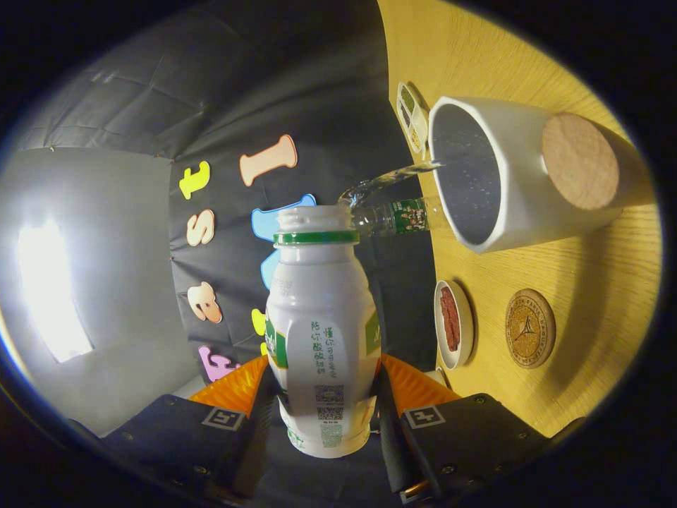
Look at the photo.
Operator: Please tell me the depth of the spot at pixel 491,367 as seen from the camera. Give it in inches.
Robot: 9.9
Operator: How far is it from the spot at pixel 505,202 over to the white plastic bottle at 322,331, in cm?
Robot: 8.8
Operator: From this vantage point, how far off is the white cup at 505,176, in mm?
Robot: 58
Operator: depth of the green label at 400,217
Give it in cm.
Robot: 38.8
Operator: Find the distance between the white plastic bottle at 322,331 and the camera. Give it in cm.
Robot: 8.6
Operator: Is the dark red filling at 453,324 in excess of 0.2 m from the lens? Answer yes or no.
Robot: yes
